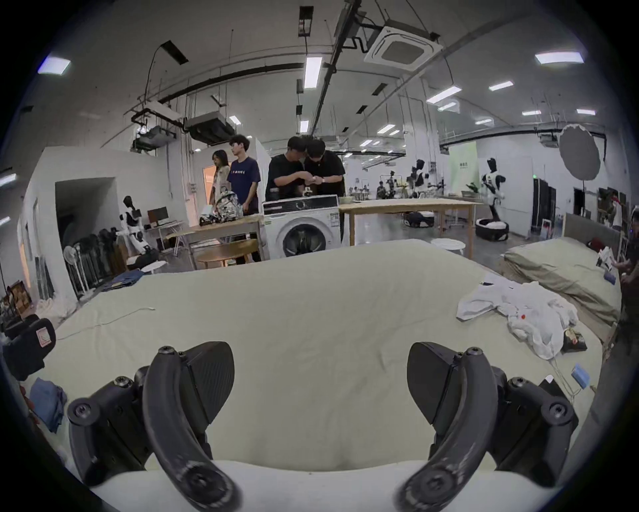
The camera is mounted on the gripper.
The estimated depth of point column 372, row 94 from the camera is 19 feet.
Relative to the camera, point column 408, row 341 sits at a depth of 1 foot.
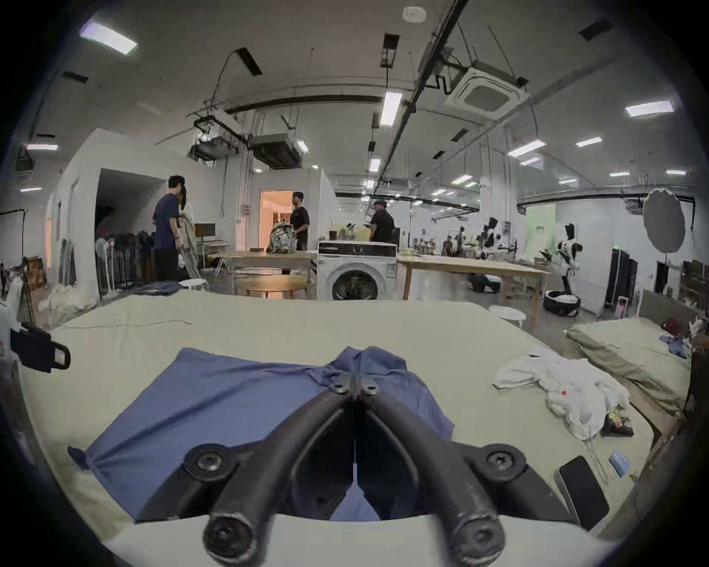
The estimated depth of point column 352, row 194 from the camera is 27 feet.
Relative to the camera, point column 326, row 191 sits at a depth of 23 feet.
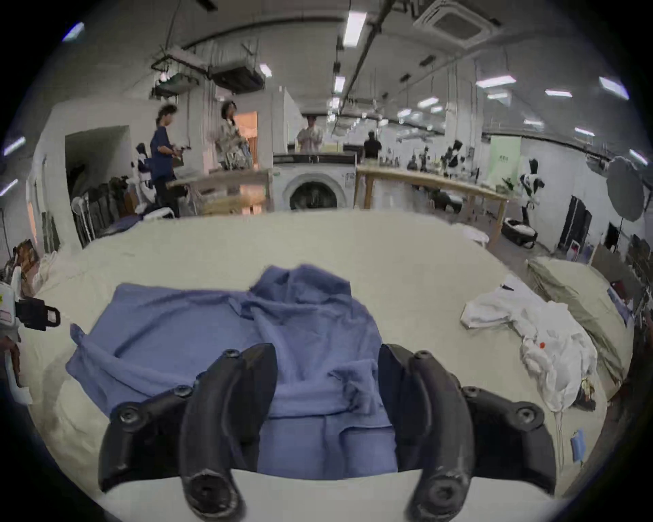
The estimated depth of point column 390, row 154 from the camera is 21 feet.
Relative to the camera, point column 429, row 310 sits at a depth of 1 foot.
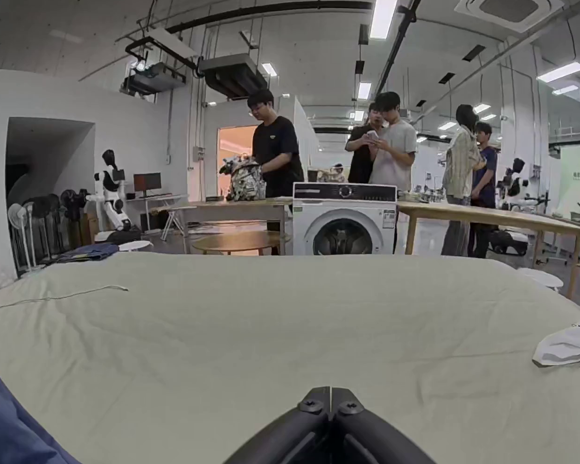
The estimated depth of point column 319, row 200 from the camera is 5 feet.
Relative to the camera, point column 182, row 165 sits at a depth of 20 feet.
